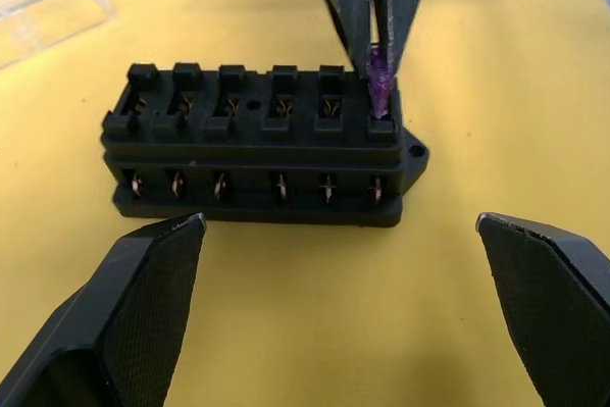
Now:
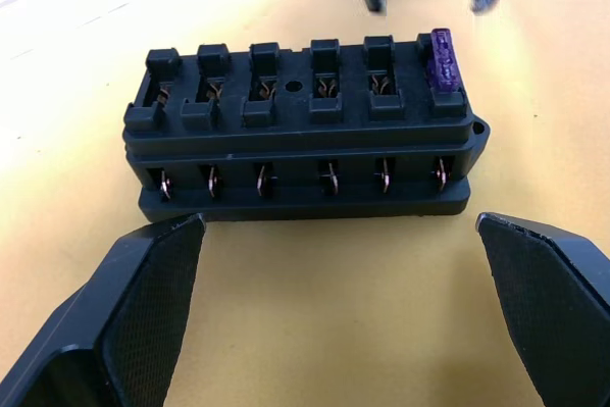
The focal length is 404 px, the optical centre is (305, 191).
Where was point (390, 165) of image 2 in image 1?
[332, 180]
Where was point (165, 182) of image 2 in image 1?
[137, 181]
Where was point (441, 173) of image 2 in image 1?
[375, 190]
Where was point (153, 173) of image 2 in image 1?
[126, 174]
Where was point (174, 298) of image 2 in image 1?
on the gripper
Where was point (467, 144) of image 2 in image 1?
[399, 166]
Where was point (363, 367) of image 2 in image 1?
[297, 354]
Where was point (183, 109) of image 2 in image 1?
[153, 120]
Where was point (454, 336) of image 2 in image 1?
[378, 330]
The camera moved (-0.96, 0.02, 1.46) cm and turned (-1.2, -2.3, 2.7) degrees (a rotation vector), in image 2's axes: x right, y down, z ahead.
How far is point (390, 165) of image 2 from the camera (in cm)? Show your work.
Match in image 1: (332, 180)
Lens distortion: small
With the camera's turn undone = (332, 180) rotated by (1.2, 2.3, -2.7) degrees = (348, 170)
Shift in x = 348 - 390 = -42 px
Pixels from centre = 348 - 305 = 43 px
Depth = (focal length * move right - pixels from centre * move ahead) / shift = (404 * (-0.96) - 43 * 1.46) / (-42) = (-387.84 - 62.78) / (-42) = -450.62 / (-42) = 10.7 cm
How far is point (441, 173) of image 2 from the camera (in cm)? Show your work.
Match in image 1: (375, 190)
Lens distortion: small
With the camera's turn undone = (375, 190) rotated by (1.2, 2.3, -2.7) degrees = (392, 178)
Shift in x = 392 - 441 = -49 px
Pixels from centre = 392 - 305 = 87 px
Depth = (focal length * move right - pixels from centre * move ahead) / shift = (404 * (-0.96) - 87 * 1.46) / (-49) = (-387.84 - 127.02) / (-49) = -514.86 / (-49) = 10.5 cm
